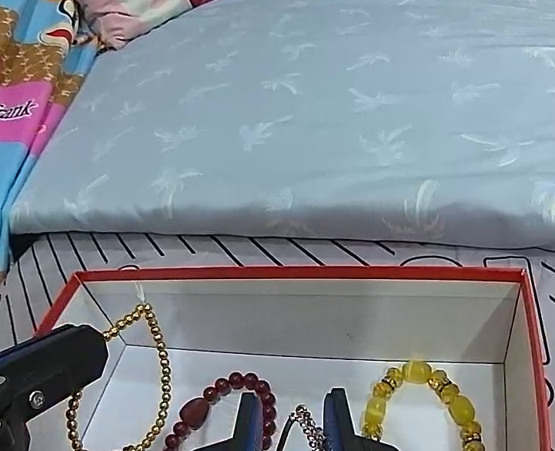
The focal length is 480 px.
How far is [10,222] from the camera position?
1.308ft

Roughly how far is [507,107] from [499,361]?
21.2cm

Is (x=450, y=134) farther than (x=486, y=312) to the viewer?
Yes

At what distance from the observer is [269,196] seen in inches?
12.04

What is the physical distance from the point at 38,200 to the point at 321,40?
0.350 metres

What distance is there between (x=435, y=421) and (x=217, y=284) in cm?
12.0

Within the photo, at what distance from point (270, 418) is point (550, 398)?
13.6cm

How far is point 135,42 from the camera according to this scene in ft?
2.475

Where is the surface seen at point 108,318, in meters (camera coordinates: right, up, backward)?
(-0.100, -0.053, -0.267)

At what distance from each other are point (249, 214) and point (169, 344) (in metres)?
0.097

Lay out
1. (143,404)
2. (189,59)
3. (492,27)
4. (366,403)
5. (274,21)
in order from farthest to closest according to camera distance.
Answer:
1. (274,21)
2. (189,59)
3. (492,27)
4. (143,404)
5. (366,403)

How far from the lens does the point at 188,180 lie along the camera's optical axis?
34.5 centimetres

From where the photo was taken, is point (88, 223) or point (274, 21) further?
point (274, 21)

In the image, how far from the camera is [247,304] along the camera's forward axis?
0.741 ft

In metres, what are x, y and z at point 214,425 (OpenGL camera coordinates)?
(-0.032, -0.098, -0.221)

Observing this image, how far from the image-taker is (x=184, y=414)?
0.734 ft

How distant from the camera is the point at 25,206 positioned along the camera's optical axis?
395mm

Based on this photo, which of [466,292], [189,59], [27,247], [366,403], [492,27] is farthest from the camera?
[189,59]

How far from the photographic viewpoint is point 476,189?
0.862ft

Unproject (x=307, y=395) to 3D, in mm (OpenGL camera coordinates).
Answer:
(15, -83, -223)

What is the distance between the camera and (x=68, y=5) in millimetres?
700

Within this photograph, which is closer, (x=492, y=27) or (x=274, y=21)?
(x=492, y=27)

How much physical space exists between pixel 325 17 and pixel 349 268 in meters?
0.504
